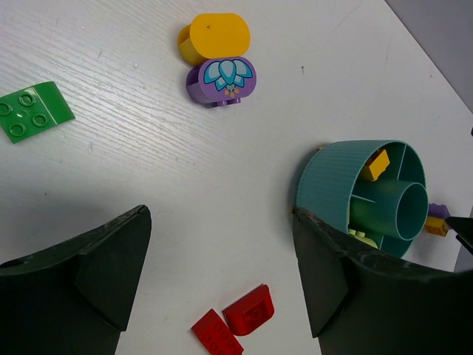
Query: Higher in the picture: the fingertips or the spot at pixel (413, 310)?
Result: the fingertips
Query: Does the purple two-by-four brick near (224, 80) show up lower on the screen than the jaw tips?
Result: no
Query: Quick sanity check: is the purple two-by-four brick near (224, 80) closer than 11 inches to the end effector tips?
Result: yes
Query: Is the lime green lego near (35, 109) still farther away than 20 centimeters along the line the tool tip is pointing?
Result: no
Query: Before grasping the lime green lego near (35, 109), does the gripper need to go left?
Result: yes
